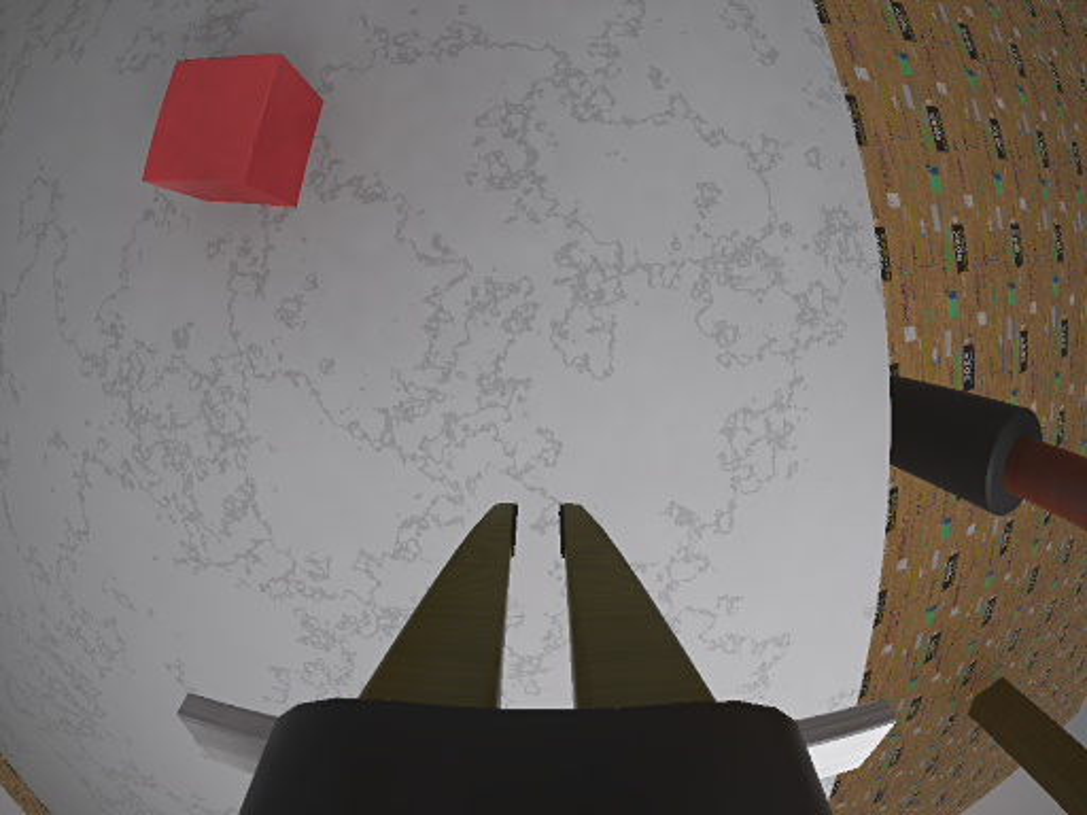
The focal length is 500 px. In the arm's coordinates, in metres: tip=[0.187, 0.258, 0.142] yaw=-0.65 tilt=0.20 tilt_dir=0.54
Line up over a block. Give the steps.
Block: at (234, 130)
Where the gripper would land: (522, 420)
Offset right in the picture: about -0.121 m
Offset up in the picture: about 0.135 m
Picture right, in the arm's axes = (cos(yaw), sin(yaw)) = (cos(-0.65), sin(-0.65)) = (0.796, -0.605)
Picture up, in the arm's axes = (-sin(yaw), cos(yaw)) = (0.605, 0.796)
Move = offset right * picture right + offset up * picture up = -0.121 * (0.796, -0.605) + 0.135 * (0.605, 0.796) = (-0.015, 0.181) m
Target = tip + move = (0.187, 0.258) + (-0.015, 0.181) = (0.172, 0.439) m
Distance to move = sqrt((-0.015)^2 + 0.181^2) = 0.182 m
Lined up already (within 0.02 m)? 0.182 >= 0.02, so no
